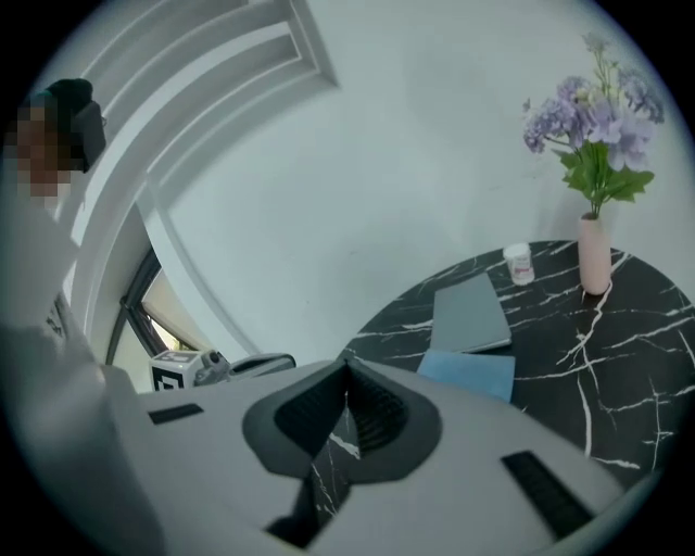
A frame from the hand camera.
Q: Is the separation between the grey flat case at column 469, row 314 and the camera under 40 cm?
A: yes
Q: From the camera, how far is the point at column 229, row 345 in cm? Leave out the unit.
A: 51.2
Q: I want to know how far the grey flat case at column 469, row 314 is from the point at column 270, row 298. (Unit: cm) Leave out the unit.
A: 60.2
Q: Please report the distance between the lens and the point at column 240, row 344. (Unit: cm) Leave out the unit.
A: 52.3
